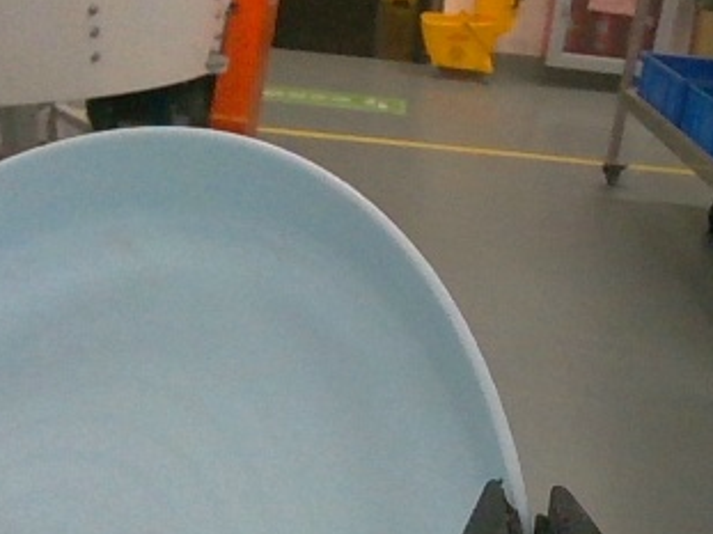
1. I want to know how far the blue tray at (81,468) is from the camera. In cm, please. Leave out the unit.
16.2
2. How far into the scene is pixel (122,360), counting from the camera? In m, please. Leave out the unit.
0.167
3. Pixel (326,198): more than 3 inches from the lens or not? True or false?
True
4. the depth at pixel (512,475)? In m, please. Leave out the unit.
0.098
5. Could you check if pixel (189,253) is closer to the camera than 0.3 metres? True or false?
True
